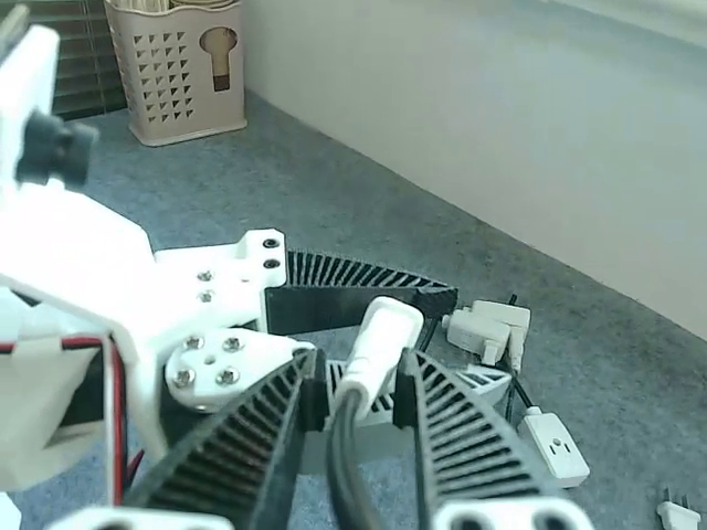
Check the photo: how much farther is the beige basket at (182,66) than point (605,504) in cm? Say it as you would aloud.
Thirty centimetres.
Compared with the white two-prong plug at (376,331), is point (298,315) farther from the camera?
Yes.
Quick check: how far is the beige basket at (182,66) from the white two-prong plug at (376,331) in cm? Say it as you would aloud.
Fifty-nine centimetres.
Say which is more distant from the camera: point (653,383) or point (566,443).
Point (653,383).
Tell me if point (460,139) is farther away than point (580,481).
Yes.
